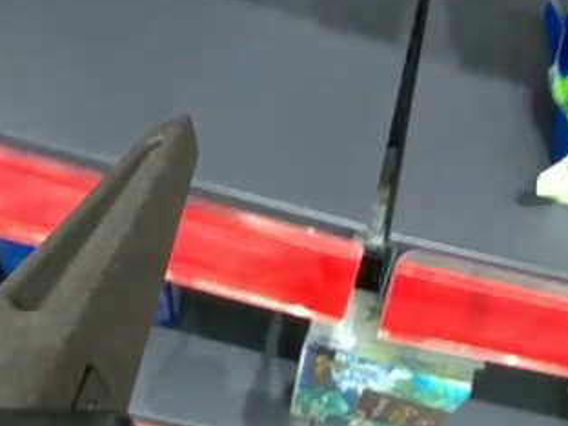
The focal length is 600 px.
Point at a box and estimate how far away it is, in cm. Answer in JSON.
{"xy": [379, 386], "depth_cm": 49.1}
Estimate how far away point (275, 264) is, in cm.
26.6
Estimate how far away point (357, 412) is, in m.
0.552
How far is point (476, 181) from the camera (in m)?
0.300
